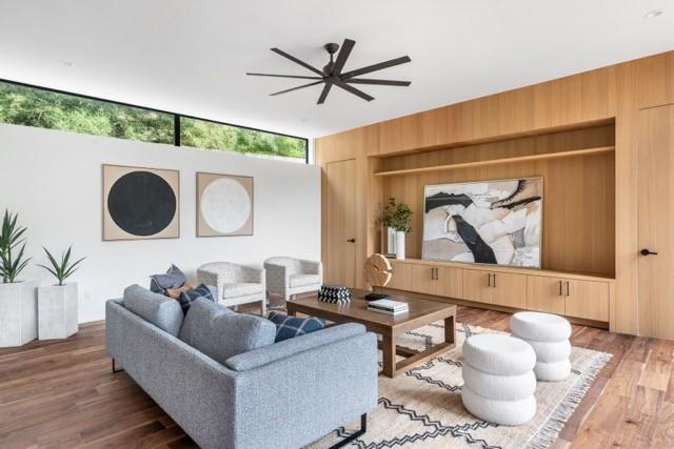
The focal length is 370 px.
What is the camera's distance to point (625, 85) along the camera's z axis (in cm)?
395

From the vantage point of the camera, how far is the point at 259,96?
16.0 feet

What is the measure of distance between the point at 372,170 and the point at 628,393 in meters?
4.68

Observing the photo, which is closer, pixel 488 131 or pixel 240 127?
pixel 488 131

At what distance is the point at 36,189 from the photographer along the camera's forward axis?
13.6 feet

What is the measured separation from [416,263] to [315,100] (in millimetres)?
2843

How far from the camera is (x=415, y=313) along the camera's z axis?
320 centimetres

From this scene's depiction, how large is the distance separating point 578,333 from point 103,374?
4.59 meters

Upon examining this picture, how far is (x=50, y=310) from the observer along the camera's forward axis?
3836mm

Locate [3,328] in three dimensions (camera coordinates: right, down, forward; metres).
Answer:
(-3.25, 1.02, 3.63)

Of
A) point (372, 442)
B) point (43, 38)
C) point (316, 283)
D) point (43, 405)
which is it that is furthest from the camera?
point (316, 283)

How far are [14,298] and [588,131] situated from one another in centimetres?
658

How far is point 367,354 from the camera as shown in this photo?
2113 mm

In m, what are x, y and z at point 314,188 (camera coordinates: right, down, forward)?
(-0.43, -0.68, 7.06)

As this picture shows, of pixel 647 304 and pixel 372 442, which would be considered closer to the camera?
pixel 372 442

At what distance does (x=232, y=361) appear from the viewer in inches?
64.6

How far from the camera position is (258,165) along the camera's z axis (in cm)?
612

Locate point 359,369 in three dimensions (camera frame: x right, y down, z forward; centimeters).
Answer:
(13, 81, 207)

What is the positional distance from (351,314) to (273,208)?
355 cm

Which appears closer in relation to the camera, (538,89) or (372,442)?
(372,442)

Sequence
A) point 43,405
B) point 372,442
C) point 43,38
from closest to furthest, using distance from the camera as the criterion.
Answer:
point 372,442, point 43,405, point 43,38

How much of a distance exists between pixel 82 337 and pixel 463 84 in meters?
5.17

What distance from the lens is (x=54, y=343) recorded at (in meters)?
3.75
